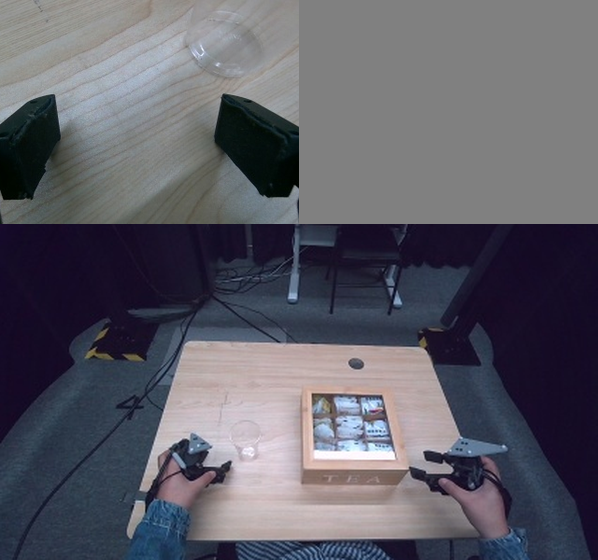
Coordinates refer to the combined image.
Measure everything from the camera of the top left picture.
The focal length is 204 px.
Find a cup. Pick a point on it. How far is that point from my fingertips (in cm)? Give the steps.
Where the fingertips would meet: pixel (133, 103), depth ≈ 10.8 cm
Cup: pixel (226, 44), depth ≈ 12.7 cm
Ahead = object depth − fingertip depth = 12.7 − 10.8 = 1.9 cm
Right of the fingertips ≈ 6.0 cm
Down from the fingertips ≈ -3.8 cm
Distance = √(ahead² + right² + down²) = √(1.9² + 6.0² + (-3.8)²) = 7.4 cm
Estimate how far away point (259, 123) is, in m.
0.07
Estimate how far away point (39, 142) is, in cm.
7.4
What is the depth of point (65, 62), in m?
0.12
